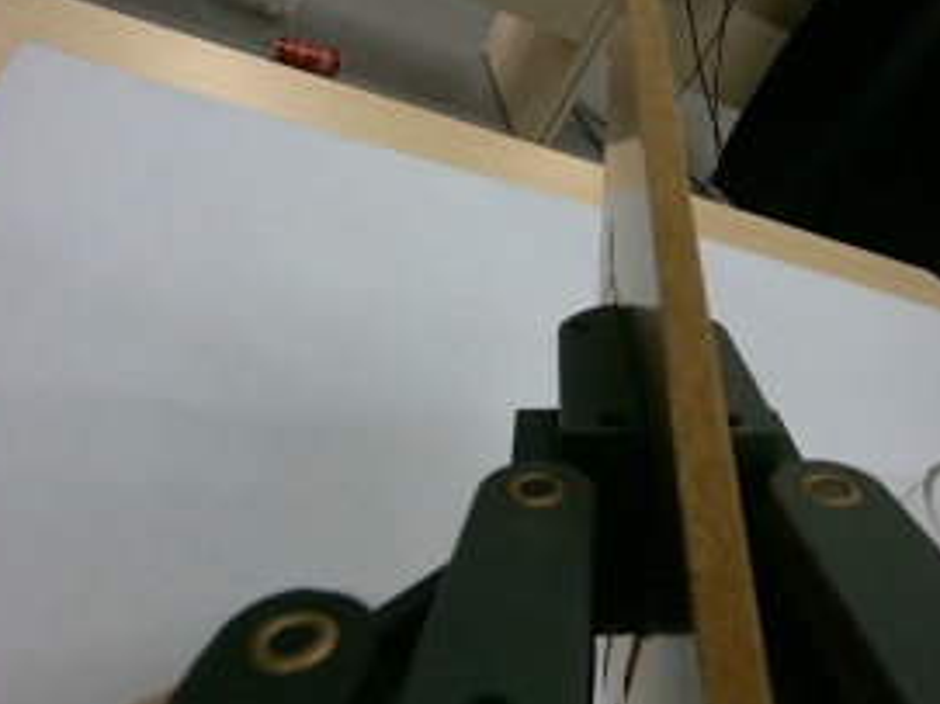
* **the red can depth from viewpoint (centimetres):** 169.5
